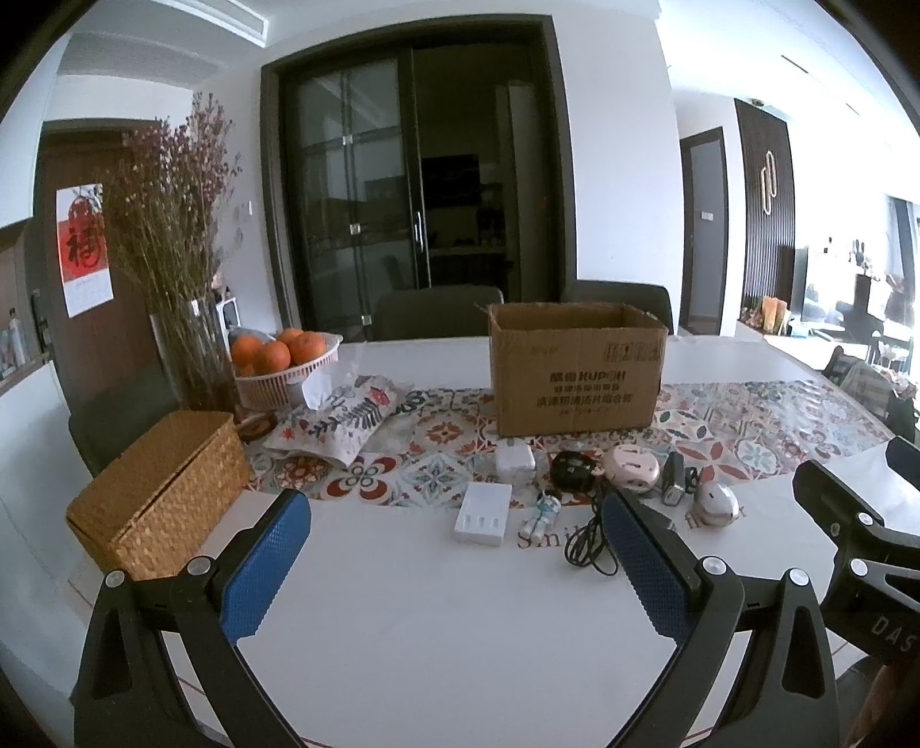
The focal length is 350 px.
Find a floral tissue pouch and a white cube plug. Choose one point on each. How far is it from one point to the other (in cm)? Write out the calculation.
Floral tissue pouch: pixel (338, 424), depth ≈ 43.6 cm
White cube plug: pixel (516, 464), depth ≈ 38.5 cm
Offset across the image ≈ 22.1 cm
Depth offset = 43.6 − 38.5 = 5.1 cm
Distance = √(offset across the image² + depth offset²) = √(22.1² + 5.1²) = 22.7 cm
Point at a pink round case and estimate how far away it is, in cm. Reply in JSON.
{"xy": [634, 466], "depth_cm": 35.0}
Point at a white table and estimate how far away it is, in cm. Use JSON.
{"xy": [460, 632], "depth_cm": 23.6}
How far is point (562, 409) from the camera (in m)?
0.45
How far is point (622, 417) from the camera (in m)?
0.46
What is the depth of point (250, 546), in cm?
7.2
